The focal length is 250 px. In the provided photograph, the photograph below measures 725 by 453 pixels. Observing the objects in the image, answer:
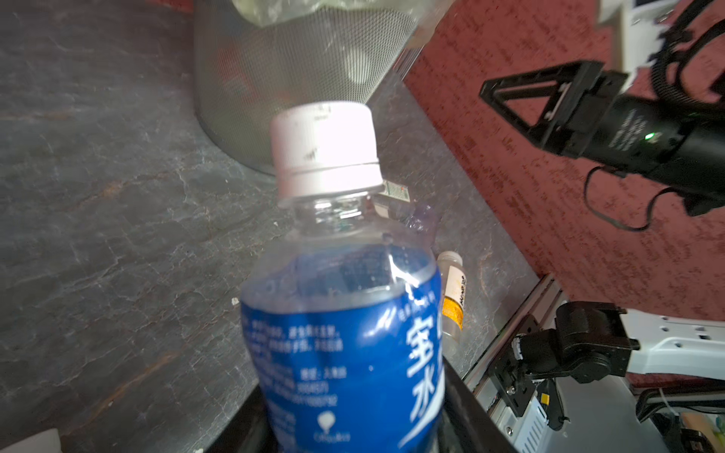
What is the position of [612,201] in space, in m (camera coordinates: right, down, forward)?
(0.545, -0.046, 0.549)

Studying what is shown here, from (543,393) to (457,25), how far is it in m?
0.836

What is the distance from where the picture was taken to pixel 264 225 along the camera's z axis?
325 millimetres

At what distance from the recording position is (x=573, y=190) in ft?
1.945

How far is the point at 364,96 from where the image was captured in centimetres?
31.3

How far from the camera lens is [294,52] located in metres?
0.245

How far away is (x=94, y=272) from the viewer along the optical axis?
22.1 cm

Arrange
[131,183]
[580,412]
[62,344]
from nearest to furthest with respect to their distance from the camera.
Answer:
[62,344] < [131,183] < [580,412]

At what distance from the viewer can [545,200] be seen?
637 millimetres

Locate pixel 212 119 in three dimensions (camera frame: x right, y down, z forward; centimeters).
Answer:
(-18.8, -12.6, 32.7)

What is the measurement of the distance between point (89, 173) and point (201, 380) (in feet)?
0.728

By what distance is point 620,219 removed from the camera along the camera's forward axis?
54.4cm

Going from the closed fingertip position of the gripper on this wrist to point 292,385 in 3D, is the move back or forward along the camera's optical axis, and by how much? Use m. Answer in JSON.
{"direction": "back", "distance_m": 0.037}

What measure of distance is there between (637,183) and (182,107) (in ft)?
2.712

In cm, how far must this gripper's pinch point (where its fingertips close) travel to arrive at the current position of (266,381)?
4.2

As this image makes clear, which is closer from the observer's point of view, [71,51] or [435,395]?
[435,395]

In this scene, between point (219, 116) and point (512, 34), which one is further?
point (512, 34)

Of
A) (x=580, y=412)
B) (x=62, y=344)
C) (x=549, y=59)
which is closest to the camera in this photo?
(x=62, y=344)

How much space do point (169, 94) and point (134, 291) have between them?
0.848 ft

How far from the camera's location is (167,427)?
0.651 feet

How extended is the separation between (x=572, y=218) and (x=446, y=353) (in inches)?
19.50

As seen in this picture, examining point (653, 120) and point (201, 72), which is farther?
point (201, 72)

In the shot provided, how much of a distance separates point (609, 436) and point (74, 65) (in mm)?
960

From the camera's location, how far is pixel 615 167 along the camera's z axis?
234mm

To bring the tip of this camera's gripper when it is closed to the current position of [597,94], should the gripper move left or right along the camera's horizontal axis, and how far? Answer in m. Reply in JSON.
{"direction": "right", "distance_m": 0.190}

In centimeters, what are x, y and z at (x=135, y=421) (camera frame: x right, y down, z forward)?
(-16.9, 13.9, 19.2)

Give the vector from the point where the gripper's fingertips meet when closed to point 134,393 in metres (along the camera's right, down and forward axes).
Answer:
(-0.175, 0.072, 0.104)
